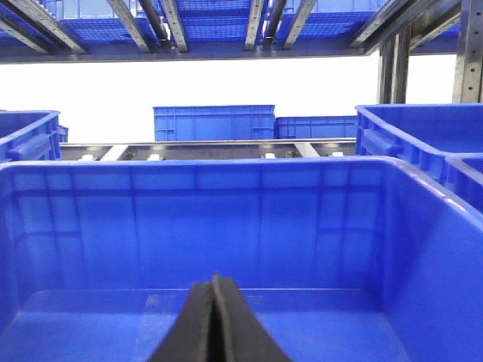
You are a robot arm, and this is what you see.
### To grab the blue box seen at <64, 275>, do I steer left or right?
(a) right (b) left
b

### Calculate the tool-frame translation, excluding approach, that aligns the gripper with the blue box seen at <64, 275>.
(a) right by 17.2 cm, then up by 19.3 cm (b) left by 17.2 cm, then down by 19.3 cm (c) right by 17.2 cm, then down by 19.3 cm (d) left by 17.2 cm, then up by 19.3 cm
b

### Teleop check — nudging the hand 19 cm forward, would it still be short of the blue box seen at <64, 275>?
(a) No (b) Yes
b

